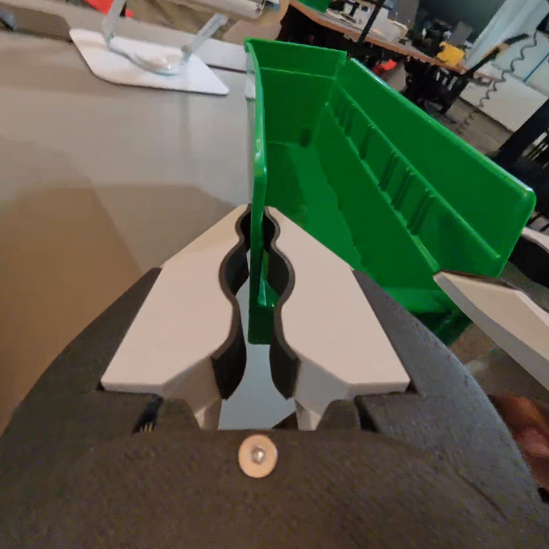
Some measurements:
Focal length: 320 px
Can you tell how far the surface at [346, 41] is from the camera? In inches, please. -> Around 93.6in.
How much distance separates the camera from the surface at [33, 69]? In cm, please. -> Depth: 36.1cm.
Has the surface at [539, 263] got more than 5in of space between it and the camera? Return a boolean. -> True
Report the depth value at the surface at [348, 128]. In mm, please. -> Around 273mm.
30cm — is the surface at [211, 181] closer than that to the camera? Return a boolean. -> False
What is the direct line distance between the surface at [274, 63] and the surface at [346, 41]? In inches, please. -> Best guess: 106.8in.
